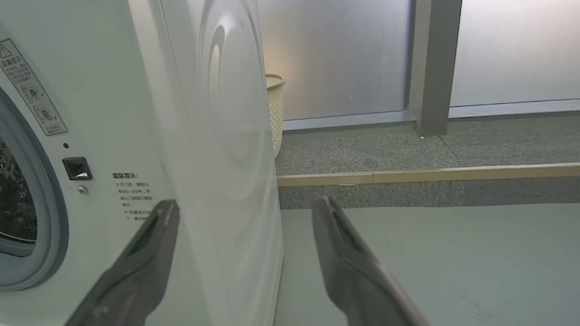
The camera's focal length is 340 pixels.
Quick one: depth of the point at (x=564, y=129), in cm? 110.2 centimeters
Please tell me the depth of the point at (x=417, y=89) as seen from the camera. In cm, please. 113.9 centimeters
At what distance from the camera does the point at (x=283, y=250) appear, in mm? 847 millimeters
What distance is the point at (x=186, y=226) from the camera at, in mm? 274 millimeters
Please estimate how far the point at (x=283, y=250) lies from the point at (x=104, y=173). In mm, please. 641 millimeters
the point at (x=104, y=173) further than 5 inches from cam Yes
